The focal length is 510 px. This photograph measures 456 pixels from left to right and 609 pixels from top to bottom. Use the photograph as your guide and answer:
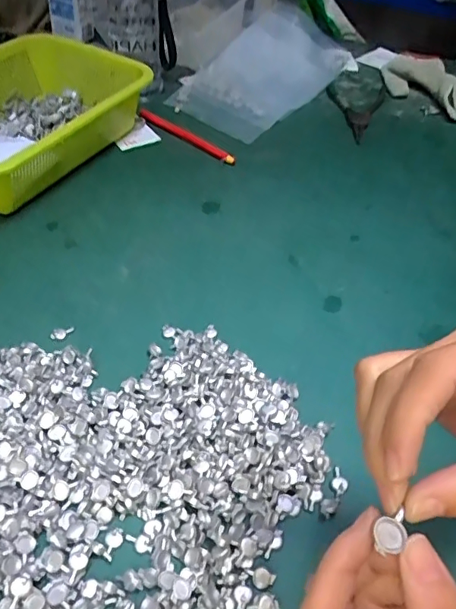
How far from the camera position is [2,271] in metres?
0.469

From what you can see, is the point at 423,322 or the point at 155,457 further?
the point at 423,322

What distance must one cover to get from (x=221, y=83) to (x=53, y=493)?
0.588 metres

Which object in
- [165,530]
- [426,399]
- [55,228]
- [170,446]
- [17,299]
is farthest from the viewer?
[55,228]

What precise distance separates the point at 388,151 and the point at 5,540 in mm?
604

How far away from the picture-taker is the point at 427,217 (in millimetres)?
547

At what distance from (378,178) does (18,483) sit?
49.4 centimetres

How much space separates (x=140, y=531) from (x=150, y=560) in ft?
0.059

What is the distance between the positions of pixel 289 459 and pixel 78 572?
0.142 meters

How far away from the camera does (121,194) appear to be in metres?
0.553

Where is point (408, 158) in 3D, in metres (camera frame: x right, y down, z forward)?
(0.238, -0.192, 0.663)

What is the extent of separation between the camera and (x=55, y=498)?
322 mm

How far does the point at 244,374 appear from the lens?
38.2 centimetres

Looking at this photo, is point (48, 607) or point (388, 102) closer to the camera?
point (48, 607)

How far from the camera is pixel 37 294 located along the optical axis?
0.447 meters

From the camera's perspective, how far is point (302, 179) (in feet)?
1.909

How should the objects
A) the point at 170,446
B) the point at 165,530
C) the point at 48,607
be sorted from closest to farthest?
the point at 48,607, the point at 165,530, the point at 170,446

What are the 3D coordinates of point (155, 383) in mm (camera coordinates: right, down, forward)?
(-52, 57, 371)

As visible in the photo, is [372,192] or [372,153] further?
[372,153]

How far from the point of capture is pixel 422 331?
453mm

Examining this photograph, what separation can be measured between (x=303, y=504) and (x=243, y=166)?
0.397m

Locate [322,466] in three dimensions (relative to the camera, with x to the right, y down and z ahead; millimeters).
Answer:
(62, 106, 336)

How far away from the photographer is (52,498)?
12.67 inches
